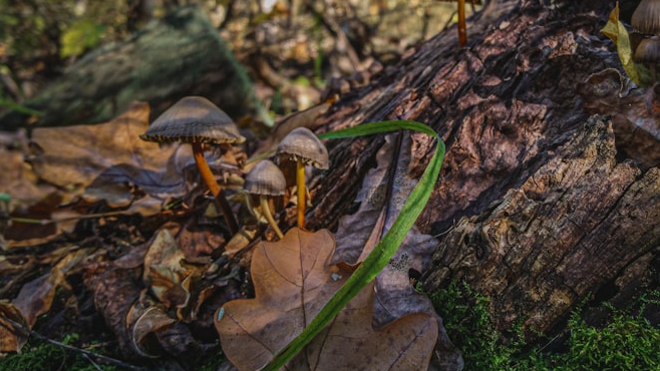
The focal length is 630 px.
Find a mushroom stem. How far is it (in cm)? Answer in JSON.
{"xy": [214, 187], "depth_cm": 25.0}
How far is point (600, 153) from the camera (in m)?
0.203
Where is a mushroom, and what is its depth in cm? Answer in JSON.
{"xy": [200, 138], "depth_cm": 24.7}
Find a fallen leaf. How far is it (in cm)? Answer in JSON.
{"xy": [406, 256], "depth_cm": 20.1}
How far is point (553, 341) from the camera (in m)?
0.185
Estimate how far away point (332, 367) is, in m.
0.171
